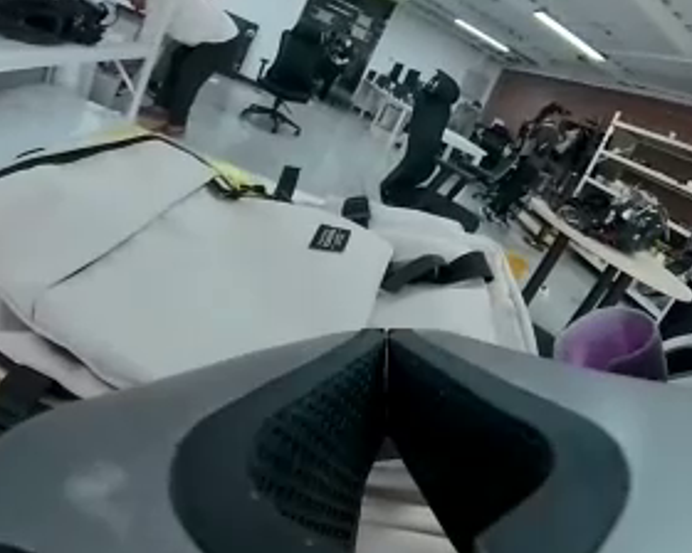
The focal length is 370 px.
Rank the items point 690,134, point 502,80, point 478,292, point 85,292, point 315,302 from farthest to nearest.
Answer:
point 502,80
point 690,134
point 478,292
point 315,302
point 85,292

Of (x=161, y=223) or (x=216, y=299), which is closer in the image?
(x=216, y=299)

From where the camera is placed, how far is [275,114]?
11.768 feet

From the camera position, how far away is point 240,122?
10.912 ft

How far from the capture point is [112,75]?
2040 millimetres

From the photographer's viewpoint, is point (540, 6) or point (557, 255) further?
point (540, 6)

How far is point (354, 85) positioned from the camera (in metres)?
4.635

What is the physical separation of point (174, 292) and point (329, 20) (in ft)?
17.082

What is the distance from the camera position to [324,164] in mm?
3381

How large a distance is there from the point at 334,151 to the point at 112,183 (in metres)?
3.695

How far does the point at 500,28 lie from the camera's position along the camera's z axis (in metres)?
4.135

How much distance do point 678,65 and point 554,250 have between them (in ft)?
11.657

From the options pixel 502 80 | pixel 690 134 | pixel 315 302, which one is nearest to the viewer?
pixel 315 302

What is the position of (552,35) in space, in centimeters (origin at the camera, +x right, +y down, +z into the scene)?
(292.1, -319.9, 398.9)

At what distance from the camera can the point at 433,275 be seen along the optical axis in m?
0.322

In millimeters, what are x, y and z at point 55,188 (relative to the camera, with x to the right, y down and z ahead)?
(-236, -55, 262)

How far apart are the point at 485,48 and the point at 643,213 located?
13.293 feet

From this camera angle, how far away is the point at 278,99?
3.523 metres

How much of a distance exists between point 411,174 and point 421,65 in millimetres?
3345

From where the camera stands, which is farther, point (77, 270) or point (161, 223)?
point (161, 223)

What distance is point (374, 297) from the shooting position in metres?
0.288

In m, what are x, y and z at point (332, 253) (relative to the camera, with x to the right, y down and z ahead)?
(-0.011, -0.019, 0.311)

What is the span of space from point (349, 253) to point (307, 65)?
390.5cm
